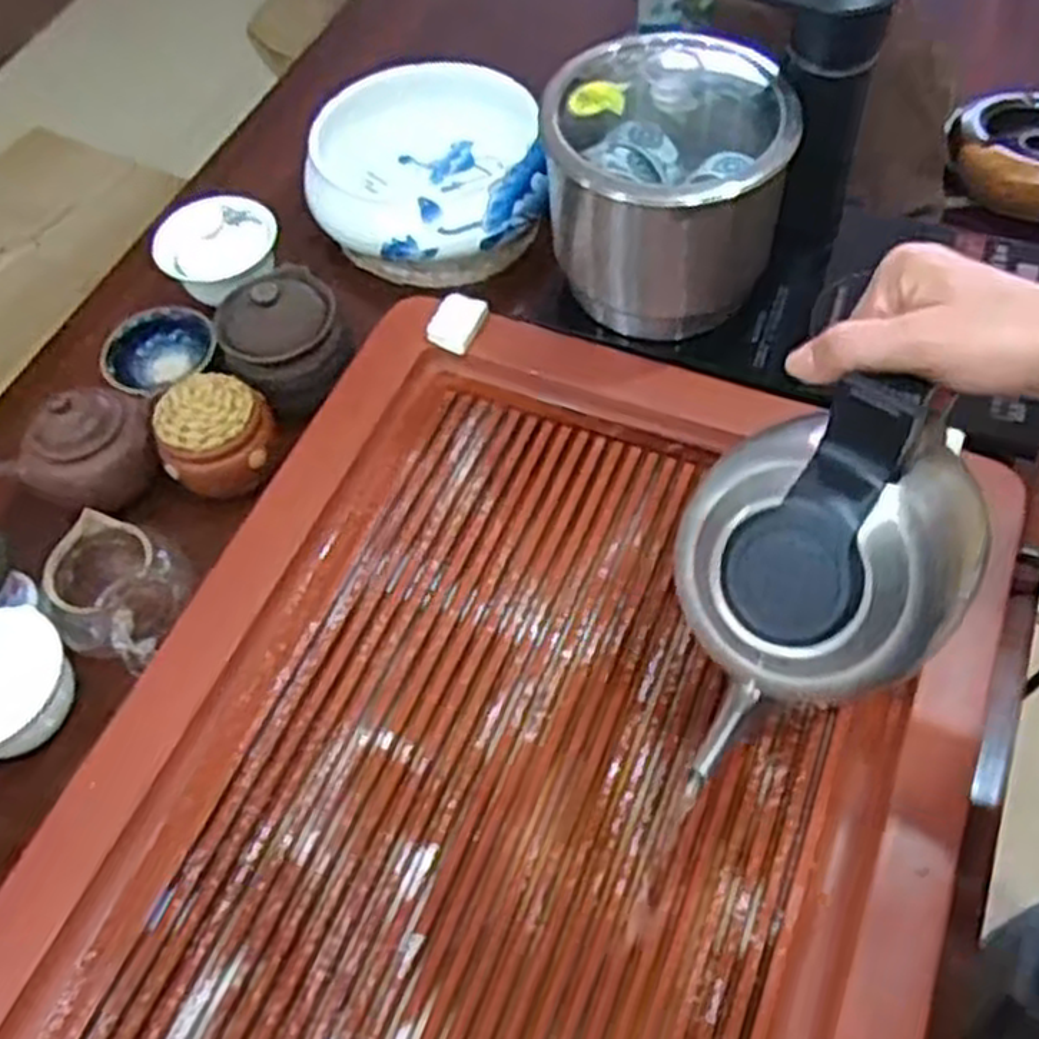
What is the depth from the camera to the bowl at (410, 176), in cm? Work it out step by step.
Opposite edges: (302, 174), (546, 176)
Real span across the view ~ 20.6 cm
Span in pixels = sqrt((546 - 302)**2 + (176 - 174)**2) = 244 px
Focal length ~ 1010 px
Depth = focal length * real span / span in pixels = 1010 * 20.6 / 244 = 85.3 cm
